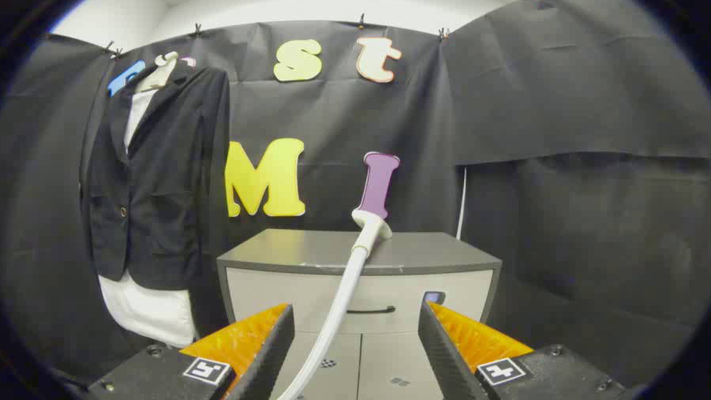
Relative to the camera, the garment steamer at column 376, row 188 sits at a depth of 92.6 cm.
Measured from the camera, the farther of the point at column 271, row 264 and the point at column 520, row 129 is the point at column 520, row 129.
Along the camera's viewing axis, the point at column 445, row 92 is 86.3 cm out.
